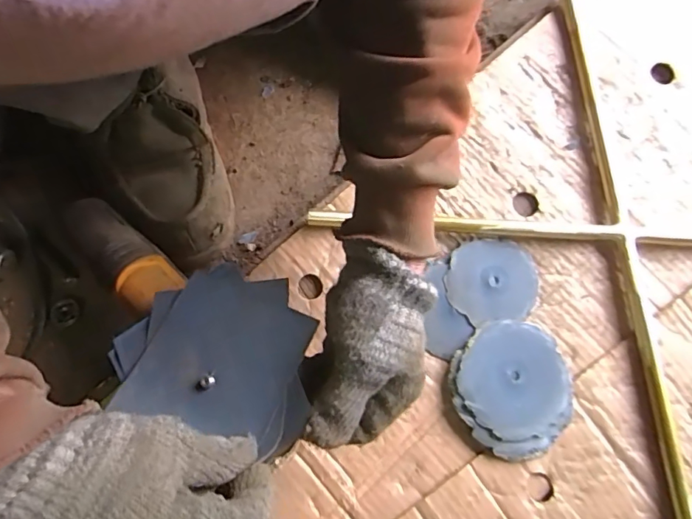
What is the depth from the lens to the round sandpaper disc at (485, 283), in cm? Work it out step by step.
Edge pixels: (444, 283), (538, 283)
True size across the line of sight: about 9.1 cm
Size in pixels = 538 - 444 = 94 px
Focal length: about 470 px
Distance from the camera = focal length * true size / size in pixels = 470 * 9.1 / 94 = 45.5 cm
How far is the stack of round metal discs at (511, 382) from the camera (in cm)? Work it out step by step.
Edge pixels: (510, 319), (510, 461)
True size across the line of sight: about 13.1 cm
Size in pixels = 461 - 319 = 142 px
Distance from the camera = focal length * true size / size in pixels = 470 * 13.1 / 142 = 43.4 cm
